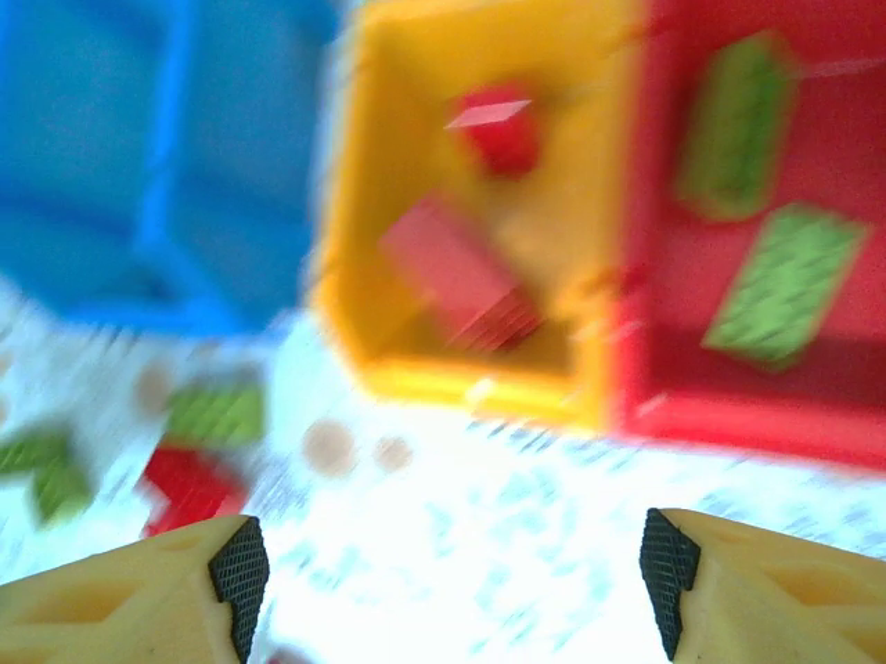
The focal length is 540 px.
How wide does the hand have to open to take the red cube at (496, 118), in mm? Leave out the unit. 47
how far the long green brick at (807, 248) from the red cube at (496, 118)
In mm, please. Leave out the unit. 142
